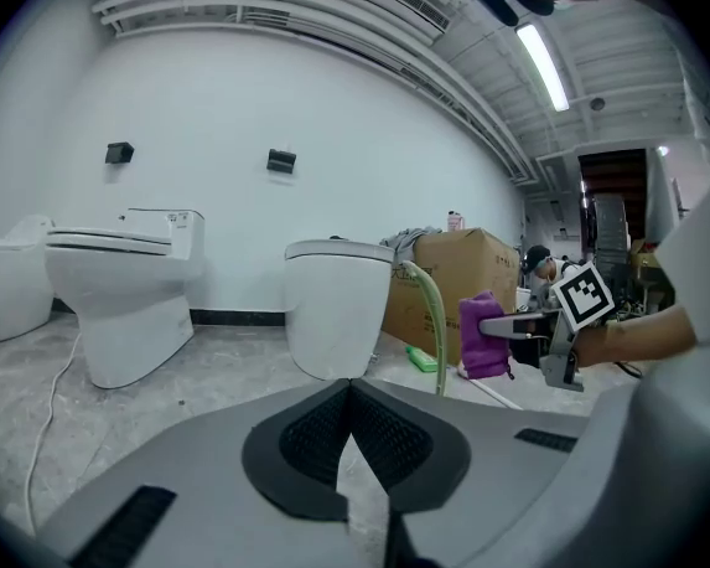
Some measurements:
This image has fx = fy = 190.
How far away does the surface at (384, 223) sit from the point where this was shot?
145.5 cm

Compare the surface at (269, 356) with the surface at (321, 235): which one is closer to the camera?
The surface at (269, 356)

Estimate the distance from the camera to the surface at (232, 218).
97.5 cm

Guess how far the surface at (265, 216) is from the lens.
106.5 cm

